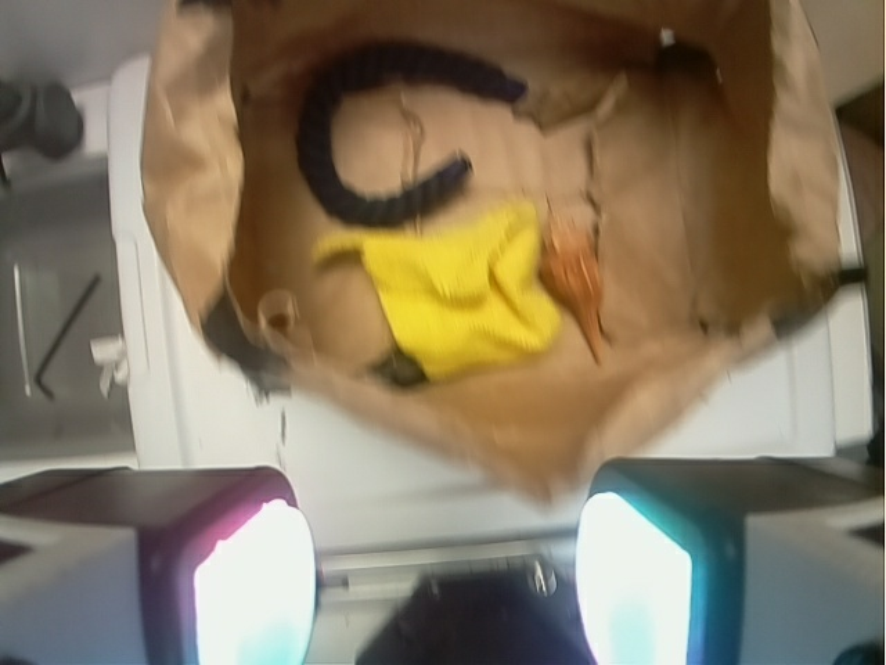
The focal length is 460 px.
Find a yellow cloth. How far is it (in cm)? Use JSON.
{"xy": [465, 304], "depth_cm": 21.4}
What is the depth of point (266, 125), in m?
0.259
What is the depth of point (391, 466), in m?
0.264
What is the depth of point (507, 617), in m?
0.245
